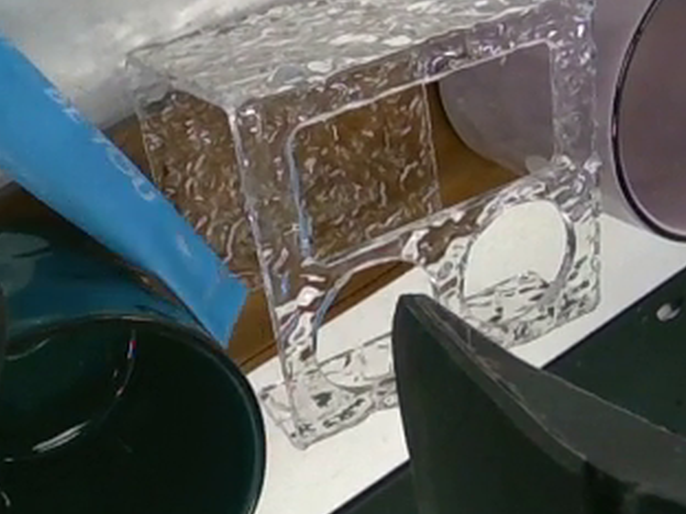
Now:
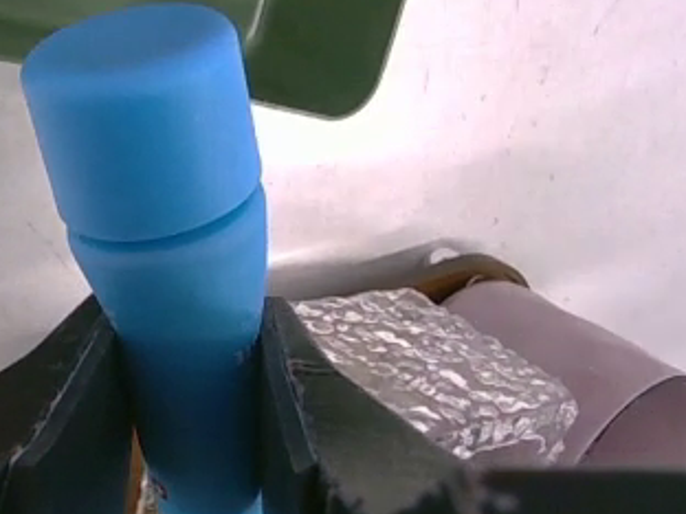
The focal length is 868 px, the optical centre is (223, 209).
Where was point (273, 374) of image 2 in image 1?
on the gripper
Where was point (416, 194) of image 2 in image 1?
out of view
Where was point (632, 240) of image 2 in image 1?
out of view
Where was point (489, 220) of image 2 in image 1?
out of view
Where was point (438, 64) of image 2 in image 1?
out of view
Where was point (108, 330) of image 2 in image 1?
on the gripper
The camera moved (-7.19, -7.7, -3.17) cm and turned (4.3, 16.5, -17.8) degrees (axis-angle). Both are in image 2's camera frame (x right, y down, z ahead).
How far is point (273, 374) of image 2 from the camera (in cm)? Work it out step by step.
Same point in image 1: it moves with the camera, so can't triangulate
Depth by eye ≈ 10.2 cm
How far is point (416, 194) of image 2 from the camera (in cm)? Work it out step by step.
Same point in image 1: out of view, so can't triangulate
Depth by eye ≈ 35.7 cm
